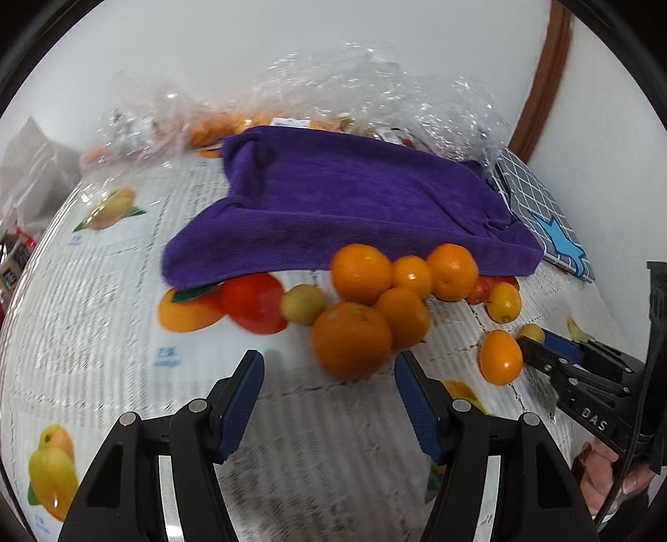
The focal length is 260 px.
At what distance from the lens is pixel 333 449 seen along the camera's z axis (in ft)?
0.354

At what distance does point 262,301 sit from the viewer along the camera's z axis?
0.155 meters

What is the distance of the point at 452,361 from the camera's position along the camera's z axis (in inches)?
6.09

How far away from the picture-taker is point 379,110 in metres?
0.349

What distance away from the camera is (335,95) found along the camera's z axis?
0.336m

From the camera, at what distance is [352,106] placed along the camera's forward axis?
35.0 cm

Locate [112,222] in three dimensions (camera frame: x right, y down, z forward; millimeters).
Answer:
(-203, -62, 171)

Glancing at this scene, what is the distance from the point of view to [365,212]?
0.235 m

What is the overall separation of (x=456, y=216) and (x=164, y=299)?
29.8 cm

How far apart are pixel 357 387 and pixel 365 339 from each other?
0.106 feet

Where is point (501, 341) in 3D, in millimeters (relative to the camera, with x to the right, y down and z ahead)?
(118, 36, 144)

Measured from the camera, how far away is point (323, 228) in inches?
6.37

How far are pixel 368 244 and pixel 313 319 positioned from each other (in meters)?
0.067

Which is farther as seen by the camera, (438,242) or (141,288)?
(438,242)

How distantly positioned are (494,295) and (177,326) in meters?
0.229

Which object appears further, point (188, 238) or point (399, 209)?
point (399, 209)

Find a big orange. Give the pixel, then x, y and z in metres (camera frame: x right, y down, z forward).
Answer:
(351,339), at (0.010, 0.024, 0.119)

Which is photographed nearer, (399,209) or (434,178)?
(399,209)
